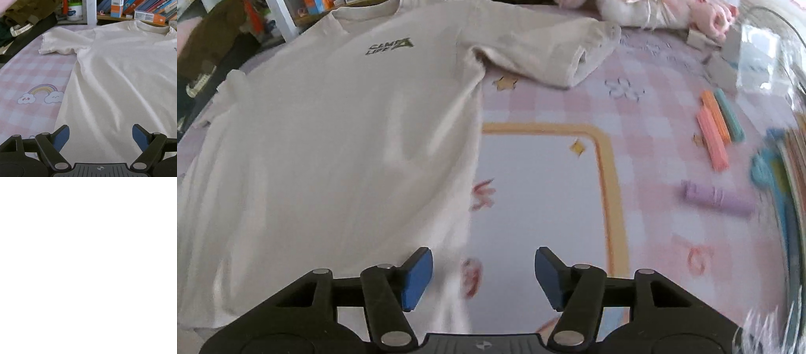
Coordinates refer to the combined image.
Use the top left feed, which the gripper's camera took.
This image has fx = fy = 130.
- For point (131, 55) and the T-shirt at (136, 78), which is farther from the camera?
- I'd go with point (131, 55).
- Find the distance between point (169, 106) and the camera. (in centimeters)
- 20.9 cm or so.
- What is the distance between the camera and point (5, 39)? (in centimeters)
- Maybe 44.4 cm.
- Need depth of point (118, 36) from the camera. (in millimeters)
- Roughly 449 mm from the viewpoint.
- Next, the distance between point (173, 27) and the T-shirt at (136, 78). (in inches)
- It's about 17.5 in.
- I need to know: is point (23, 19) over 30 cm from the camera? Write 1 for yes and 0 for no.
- 1
